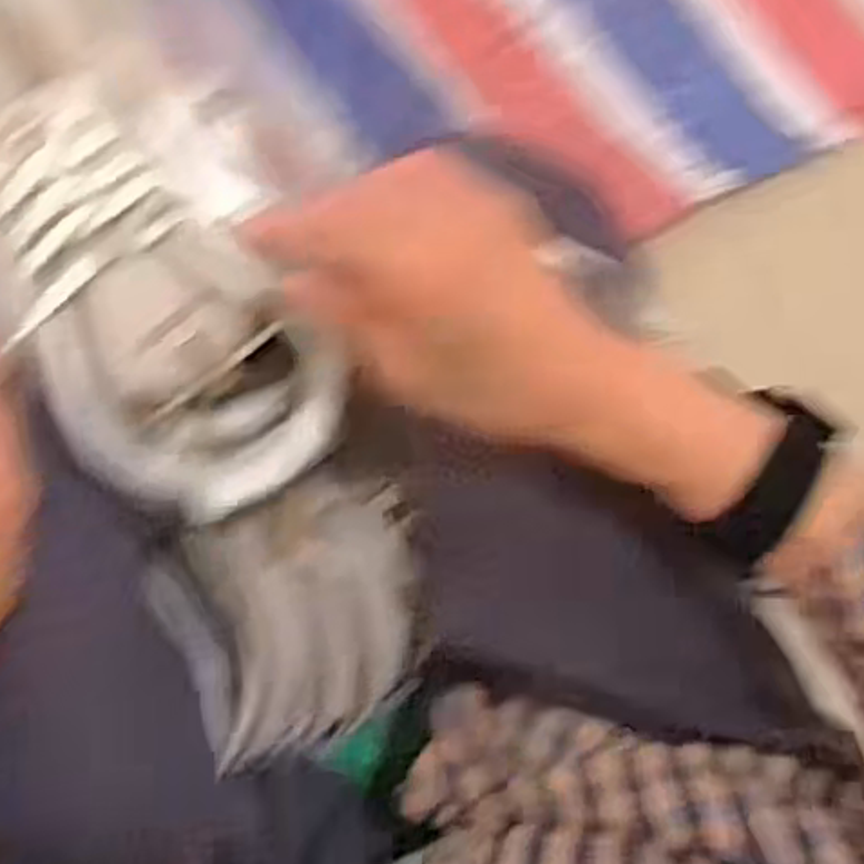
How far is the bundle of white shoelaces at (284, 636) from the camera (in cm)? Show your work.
Opposite edges: (160, 621), (408, 514)
Physical size ≈ 11.9 cm
Apparent size = √((408 - 160)² + (621 - 514)²) = 270 px
Focal length ≈ 1110 px
Depth = focal length · physical size / apparent size = 1110 · 11.9 / 270 = 48.9 cm
